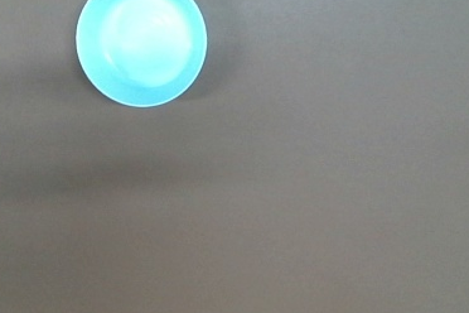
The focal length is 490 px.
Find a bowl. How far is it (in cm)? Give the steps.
Pixel: (141, 41)
Opposite edges: (76, 40), (206, 40)
Span in pixels = 206 − 76 = 130 px
Actual span ≈ 12.4 cm
Distance = focal length × actual span / span in pixels = 490 × 12.4 / 130 = 46.7 cm
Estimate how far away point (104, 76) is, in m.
0.484
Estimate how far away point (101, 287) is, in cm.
56.5
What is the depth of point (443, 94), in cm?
49.1
